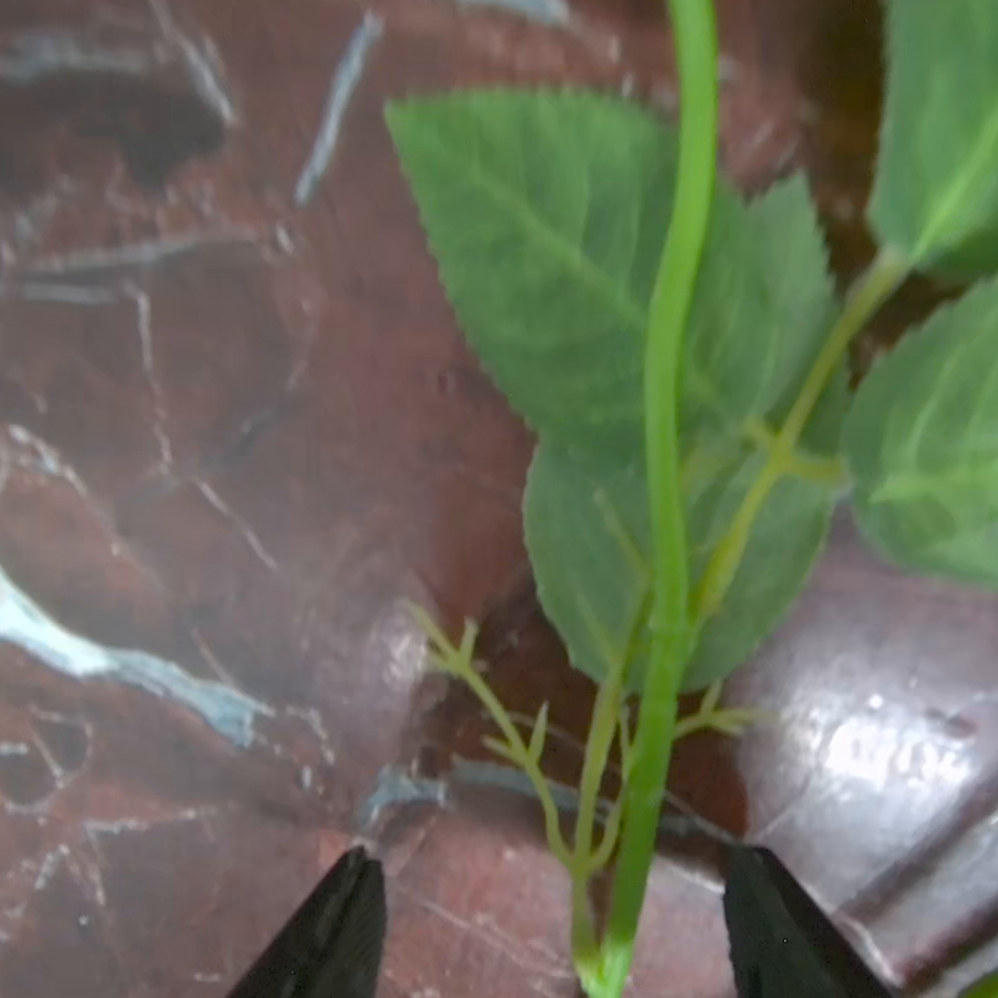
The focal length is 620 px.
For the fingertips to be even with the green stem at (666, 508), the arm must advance 0.4 in.
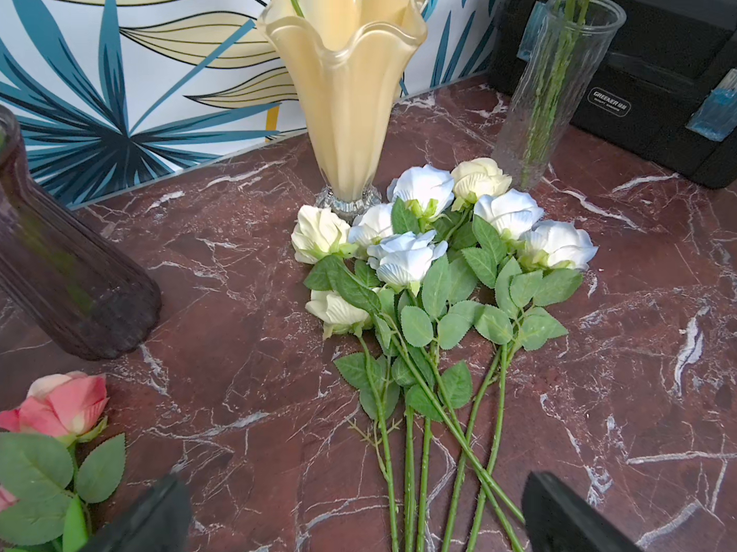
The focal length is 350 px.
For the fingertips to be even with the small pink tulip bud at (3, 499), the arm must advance 4.6 in.
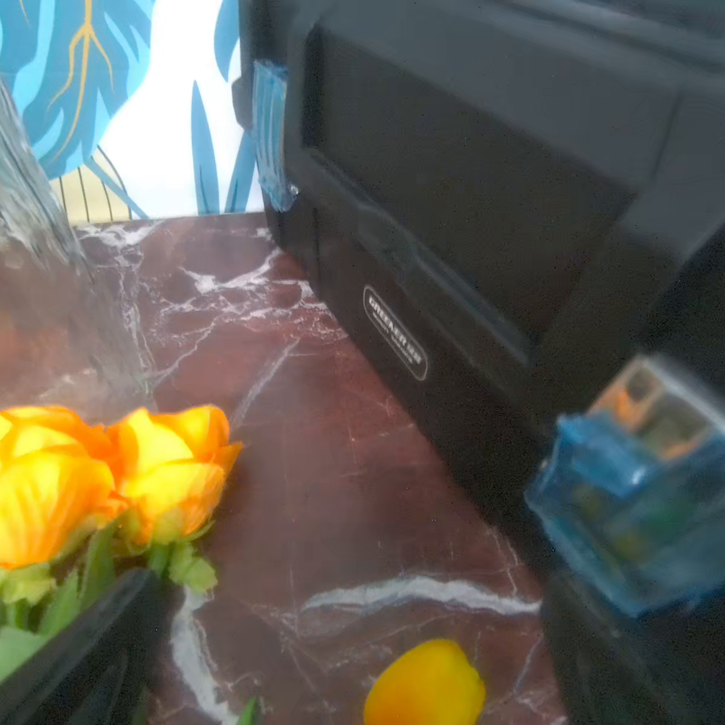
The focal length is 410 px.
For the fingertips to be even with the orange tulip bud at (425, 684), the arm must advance 0.9 in.
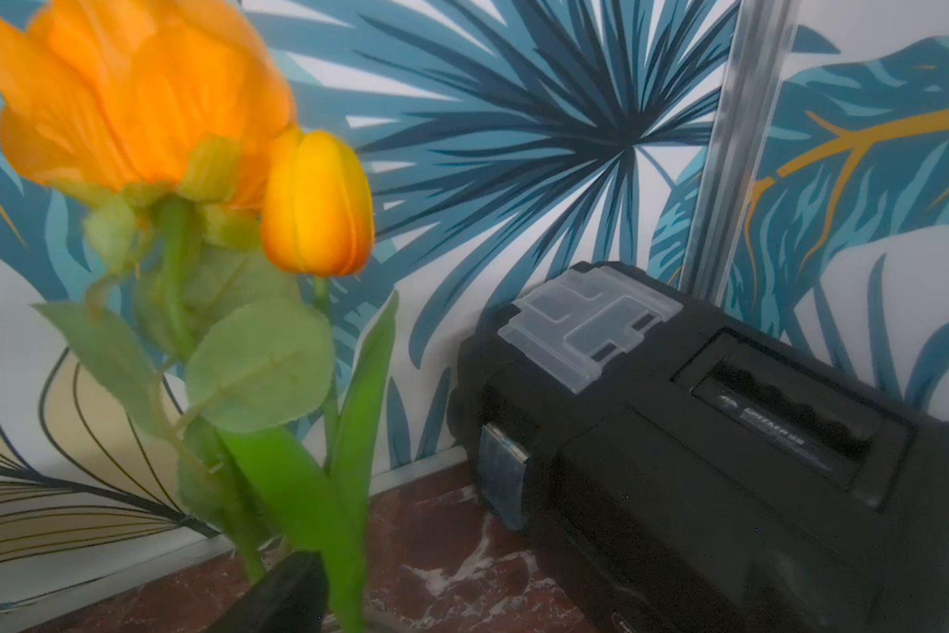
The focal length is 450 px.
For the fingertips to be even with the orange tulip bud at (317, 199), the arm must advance 3.1 in.
